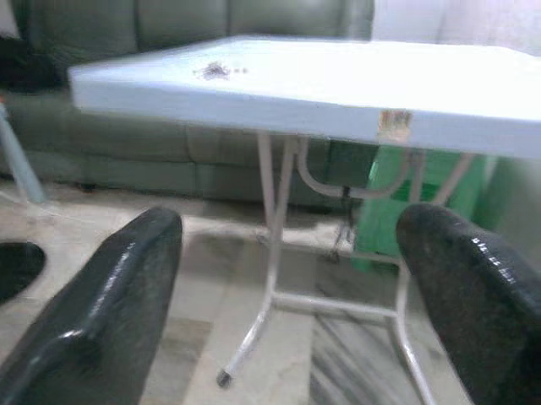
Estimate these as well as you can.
Input: How far back from the lens is point column 406, row 376? I need it in m.
Output: 0.85
Input: How far back from the lens is the small sticker at column 394, row 123? I need it in m.
Output: 0.35
Input: How far back from the lens is point column 496, row 294? I need it in m.
Output: 0.06
Input: How far back from the lens is point column 458, row 164? I need it in m.
Output: 0.65
Input: How far back from the lens is point column 278, row 243? I need it in m.
Output: 0.88
Input: How far back from the lens is point column 28, row 298? I need it in m.
Output: 1.06
Input: depth of point column 106, row 267
I need it in m.
Output: 0.07
